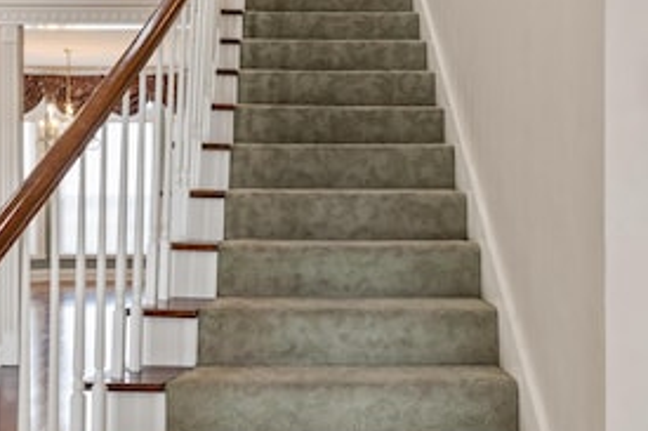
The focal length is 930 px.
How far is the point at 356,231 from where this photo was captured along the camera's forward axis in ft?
11.2

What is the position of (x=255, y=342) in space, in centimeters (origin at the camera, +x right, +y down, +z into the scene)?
(-21, 39, 288)

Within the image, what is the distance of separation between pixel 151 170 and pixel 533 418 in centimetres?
137

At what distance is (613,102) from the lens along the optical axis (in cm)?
202

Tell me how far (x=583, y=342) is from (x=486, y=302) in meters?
0.88

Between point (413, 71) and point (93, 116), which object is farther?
point (413, 71)

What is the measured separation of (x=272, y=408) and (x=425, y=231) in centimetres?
104

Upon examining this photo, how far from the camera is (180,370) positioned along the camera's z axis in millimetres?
2789

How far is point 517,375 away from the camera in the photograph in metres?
2.71

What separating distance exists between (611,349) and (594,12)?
2.39 feet

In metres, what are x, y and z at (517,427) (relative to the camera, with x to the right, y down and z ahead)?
(0.54, 0.60, 2.67)

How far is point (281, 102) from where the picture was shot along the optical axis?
13.6ft

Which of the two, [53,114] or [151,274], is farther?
[53,114]

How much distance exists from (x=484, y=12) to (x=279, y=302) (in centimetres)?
122

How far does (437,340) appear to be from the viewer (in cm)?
290

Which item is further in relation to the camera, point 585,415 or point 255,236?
point 255,236

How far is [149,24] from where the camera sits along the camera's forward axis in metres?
2.87

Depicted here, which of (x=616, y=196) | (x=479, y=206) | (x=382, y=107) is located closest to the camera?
(x=616, y=196)

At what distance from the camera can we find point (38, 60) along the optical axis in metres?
11.7

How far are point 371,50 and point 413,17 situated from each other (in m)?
0.37

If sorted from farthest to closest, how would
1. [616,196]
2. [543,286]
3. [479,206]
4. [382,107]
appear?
[382,107]
[479,206]
[543,286]
[616,196]

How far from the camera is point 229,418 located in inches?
103

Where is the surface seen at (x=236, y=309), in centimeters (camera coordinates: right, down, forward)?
(-27, 29, 289)
